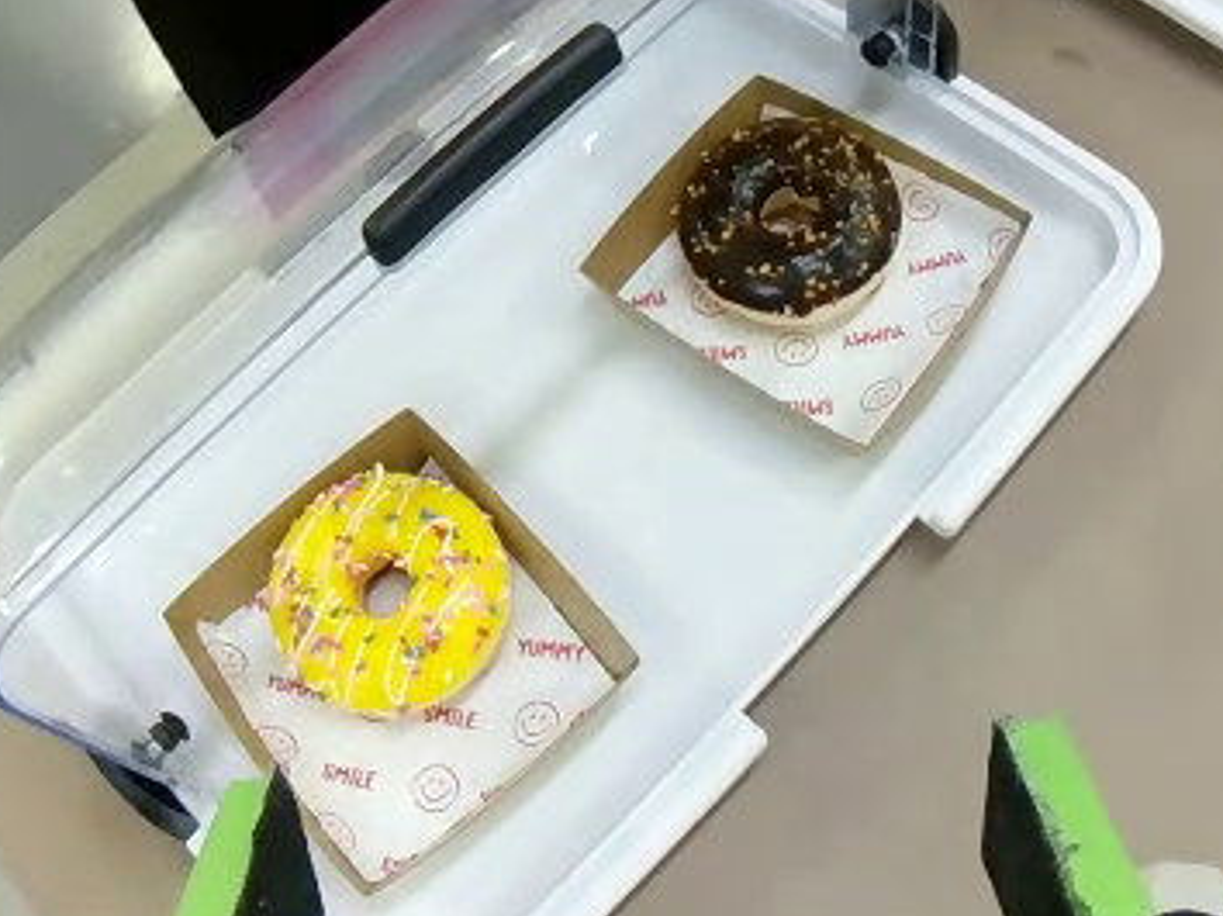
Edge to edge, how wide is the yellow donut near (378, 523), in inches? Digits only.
3.5
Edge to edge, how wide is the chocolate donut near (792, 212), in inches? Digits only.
3.6
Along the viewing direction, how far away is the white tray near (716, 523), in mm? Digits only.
485
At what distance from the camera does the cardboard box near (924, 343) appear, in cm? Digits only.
50.6
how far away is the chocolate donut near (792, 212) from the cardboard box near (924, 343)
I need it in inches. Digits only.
3.1
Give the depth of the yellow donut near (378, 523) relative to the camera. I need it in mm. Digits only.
467
